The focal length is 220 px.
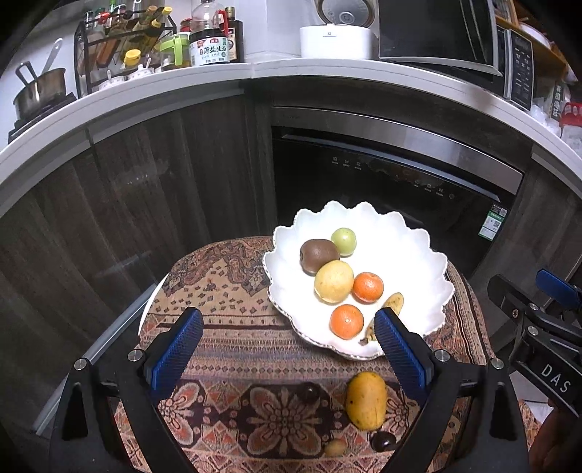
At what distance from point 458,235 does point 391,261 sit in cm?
21.5

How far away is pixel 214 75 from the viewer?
32.4 centimetres

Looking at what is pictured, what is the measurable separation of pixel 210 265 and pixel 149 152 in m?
0.236

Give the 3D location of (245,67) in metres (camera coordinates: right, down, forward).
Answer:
(-0.094, -0.398, 0.371)

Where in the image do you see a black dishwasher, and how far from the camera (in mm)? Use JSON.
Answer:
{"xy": [382, 182], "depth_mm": 446}

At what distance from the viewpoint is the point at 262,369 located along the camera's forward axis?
256 mm

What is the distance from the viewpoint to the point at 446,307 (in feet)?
0.985

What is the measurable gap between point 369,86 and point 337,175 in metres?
0.224

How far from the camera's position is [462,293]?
0.315 metres

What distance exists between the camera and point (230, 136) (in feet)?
1.527

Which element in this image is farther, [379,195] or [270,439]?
[379,195]

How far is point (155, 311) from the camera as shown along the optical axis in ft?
1.017

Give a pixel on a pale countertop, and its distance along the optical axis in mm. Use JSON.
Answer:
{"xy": [182, 76], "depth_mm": 270}

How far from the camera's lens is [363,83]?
330 mm

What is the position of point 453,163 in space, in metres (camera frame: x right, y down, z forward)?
(0.320, -0.162, 0.325)

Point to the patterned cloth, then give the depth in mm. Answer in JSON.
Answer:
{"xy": [233, 349], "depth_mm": 275}

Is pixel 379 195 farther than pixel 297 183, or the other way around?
pixel 297 183

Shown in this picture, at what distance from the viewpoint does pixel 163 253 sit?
1.385 feet

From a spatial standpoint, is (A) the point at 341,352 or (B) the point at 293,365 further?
(B) the point at 293,365

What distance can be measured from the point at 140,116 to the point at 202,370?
15.82 inches
